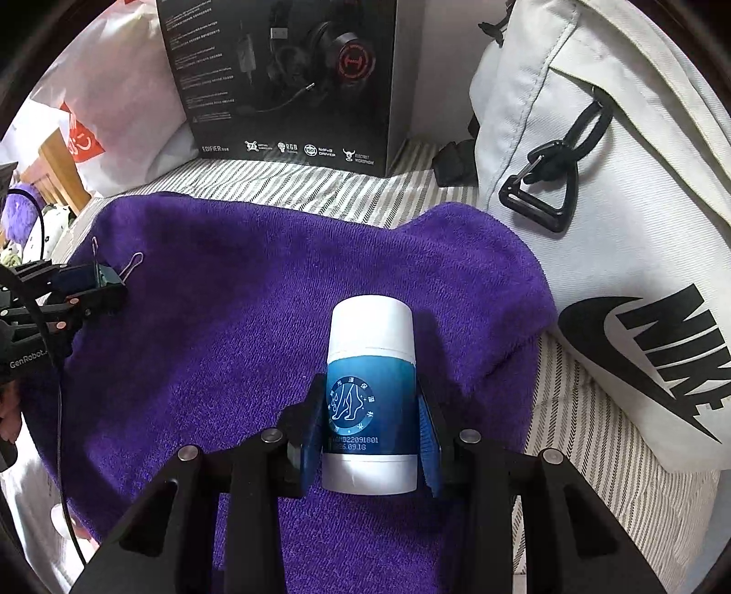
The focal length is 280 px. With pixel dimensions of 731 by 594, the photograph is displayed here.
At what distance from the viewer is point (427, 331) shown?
5.22 inches

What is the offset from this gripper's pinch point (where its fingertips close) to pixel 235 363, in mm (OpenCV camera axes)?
(-71, -10, 2)

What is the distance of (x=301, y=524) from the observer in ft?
0.31

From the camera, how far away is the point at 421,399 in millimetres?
97

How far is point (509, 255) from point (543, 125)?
0.202 ft

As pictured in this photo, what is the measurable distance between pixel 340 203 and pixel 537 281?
14.7cm

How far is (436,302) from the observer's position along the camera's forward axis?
13.1 centimetres

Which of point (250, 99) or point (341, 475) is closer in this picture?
point (341, 475)

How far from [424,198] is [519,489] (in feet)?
0.65

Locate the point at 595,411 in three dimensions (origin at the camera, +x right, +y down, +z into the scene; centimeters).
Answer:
(13.7, 6.1, 12.3)

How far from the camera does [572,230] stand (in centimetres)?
9.3

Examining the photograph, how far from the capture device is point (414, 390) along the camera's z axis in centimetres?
10.0

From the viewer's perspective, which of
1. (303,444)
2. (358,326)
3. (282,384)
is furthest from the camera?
(282,384)

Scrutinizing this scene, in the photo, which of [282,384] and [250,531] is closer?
[250,531]

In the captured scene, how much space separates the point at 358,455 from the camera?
0.275 feet

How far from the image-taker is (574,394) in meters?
0.13

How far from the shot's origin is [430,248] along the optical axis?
0.413 feet

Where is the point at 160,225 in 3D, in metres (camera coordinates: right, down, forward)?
(-0.154, -0.062, 0.156)

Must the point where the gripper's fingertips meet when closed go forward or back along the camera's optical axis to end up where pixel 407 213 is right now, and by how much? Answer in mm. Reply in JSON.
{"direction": "forward", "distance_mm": 65}

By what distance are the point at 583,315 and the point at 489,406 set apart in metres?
0.06

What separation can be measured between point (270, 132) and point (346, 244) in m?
0.15

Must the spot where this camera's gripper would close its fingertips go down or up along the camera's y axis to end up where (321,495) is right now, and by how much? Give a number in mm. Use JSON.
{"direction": "down", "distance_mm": 44}

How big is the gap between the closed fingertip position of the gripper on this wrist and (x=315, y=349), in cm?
3.4

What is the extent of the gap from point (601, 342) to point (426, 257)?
9.8cm

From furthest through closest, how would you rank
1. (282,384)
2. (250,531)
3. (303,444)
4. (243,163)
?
1. (243,163)
2. (282,384)
3. (303,444)
4. (250,531)

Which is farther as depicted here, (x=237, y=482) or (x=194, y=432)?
(x=194, y=432)

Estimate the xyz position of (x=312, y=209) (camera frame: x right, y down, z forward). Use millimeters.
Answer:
(-43, -75, 194)
